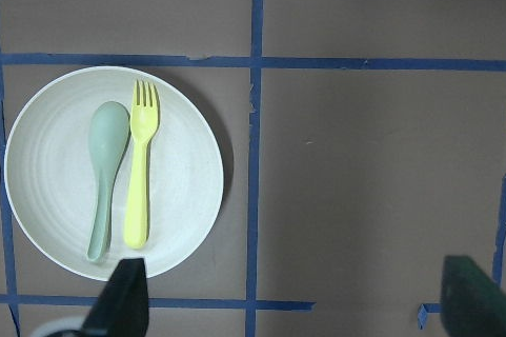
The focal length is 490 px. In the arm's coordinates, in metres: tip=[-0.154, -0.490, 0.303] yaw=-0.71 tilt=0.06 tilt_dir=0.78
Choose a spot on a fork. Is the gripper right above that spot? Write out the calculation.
Fork: at (145, 95)
Where the gripper would land: (276, 144)
Offset right in the picture ≈ -0.117 m
Offset up in the picture ≈ 0.049 m
Picture right, in the arm's axes = (cos(yaw), sin(yaw)) = (cos(-0.71), sin(-0.71)) = (0.758, -0.652)
Picture up, in the arm's axes = (-sin(yaw), cos(yaw)) = (0.652, 0.758)
Move = offset right · picture right + offset up · picture up = -0.117 · (0.758, -0.652) + 0.049 · (0.652, 0.758) = (-0.057, 0.113) m
Goal = tip + move = (-0.154, -0.490) + (-0.057, 0.113) = (-0.211, -0.377) m
Distance to move = √((-0.057)² + 0.113²) = 0.127 m
Lined up (within 0.02 m)? 0.127 ≥ 0.02, so no
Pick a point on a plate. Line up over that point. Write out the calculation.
Plate: at (49, 176)
Where the gripper would land: (276, 144)
Offset right in the picture ≈ -0.214 m
Offset up in the picture ≈ -0.026 m
Picture right, in the arm's axes = (cos(yaw), sin(yaw)) = (cos(-0.71), sin(-0.71)) = (0.758, -0.652)
Picture up, in the arm's axes = (-sin(yaw), cos(yaw)) = (0.652, 0.758)
Move = offset right · picture right + offset up · picture up = -0.214 · (0.758, -0.652) + (-0.026) · (0.652, 0.758) = (-0.179, 0.120) m
Goal = tip + move = (-0.154, -0.490) + (-0.179, 0.120) = (-0.333, -0.370) m
Distance to move = √((-0.179)² + 0.120²) = 0.216 m
Lined up before moving (within 0.02 m)? 0.216 ≥ 0.02, so no
